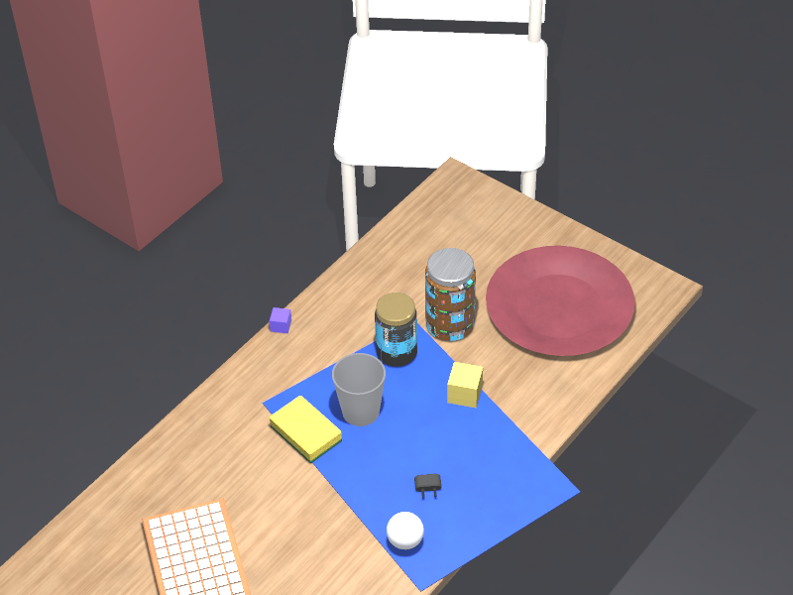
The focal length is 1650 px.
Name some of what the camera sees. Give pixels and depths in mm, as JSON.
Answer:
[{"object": "cup", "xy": [359, 387], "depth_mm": 2695}, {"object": "charger", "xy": [427, 483], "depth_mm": 2576}]

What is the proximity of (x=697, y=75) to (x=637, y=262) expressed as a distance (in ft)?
4.865

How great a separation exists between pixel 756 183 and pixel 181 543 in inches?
79.02

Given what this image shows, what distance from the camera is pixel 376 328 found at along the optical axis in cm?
271.5

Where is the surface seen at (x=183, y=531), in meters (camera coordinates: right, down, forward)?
(-0.326, 0.358, 2.529)

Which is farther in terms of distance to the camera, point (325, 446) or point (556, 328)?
point (556, 328)

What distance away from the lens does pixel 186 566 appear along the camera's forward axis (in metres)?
2.483

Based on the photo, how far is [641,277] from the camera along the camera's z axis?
9.469ft

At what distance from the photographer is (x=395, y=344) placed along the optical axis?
2.709 meters

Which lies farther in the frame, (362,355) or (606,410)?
(606,410)

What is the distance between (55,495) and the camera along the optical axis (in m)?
3.408

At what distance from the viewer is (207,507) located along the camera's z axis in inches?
100.76

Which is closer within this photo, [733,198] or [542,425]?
[542,425]

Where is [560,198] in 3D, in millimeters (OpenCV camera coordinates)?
(394, -237, 3965)

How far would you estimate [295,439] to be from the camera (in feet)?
8.614

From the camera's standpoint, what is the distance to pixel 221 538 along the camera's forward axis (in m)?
2.516

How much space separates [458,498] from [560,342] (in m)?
0.360

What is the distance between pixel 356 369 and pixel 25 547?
1.928 feet
